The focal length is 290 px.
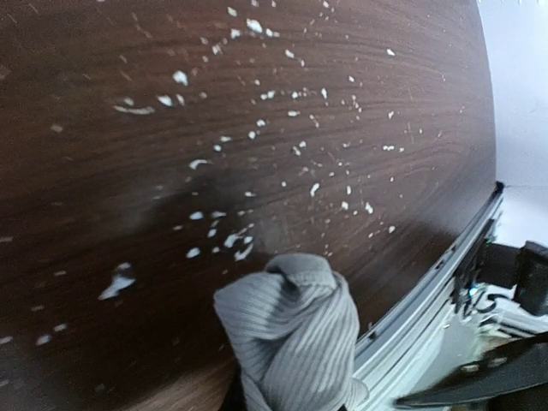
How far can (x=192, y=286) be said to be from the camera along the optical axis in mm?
100

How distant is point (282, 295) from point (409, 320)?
0.206m

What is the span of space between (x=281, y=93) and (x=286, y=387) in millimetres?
105

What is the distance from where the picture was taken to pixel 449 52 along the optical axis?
229mm

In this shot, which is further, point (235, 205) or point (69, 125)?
point (235, 205)

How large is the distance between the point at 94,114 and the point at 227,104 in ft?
0.154

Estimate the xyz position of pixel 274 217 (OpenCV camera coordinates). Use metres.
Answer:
(-0.003, 0.001, 0.119)

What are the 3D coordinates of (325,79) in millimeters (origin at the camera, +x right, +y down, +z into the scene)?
(21, -64, 126)

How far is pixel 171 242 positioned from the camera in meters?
0.093

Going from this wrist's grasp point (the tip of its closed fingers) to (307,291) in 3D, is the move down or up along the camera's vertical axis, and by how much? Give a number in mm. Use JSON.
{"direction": "up", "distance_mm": 32}

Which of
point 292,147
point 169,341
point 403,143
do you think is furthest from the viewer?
point 403,143

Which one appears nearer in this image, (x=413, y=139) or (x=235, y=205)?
(x=235, y=205)

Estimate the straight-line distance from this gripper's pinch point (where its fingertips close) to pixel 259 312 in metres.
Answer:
0.036

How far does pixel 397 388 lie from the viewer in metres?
0.246

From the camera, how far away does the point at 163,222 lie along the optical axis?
9.0 centimetres

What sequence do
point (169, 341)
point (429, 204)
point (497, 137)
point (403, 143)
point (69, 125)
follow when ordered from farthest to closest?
point (497, 137) → point (429, 204) → point (403, 143) → point (169, 341) → point (69, 125)

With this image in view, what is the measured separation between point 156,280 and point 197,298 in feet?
0.059

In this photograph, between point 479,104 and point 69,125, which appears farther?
point 479,104

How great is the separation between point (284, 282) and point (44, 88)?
3.56 inches

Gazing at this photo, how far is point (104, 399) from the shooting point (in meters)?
0.080

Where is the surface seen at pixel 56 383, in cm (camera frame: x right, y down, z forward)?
(-8.0, 6.0, 6.8)

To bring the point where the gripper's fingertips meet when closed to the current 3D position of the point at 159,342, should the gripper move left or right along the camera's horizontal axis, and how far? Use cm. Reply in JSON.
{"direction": "left", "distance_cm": 4.7}

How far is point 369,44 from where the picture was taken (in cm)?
14.4

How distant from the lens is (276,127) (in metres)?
0.113

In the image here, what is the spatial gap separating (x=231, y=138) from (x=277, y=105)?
1.01 inches

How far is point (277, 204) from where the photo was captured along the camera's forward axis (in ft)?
0.391

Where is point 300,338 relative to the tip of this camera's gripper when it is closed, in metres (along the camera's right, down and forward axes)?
(0.004, -0.021, -0.027)
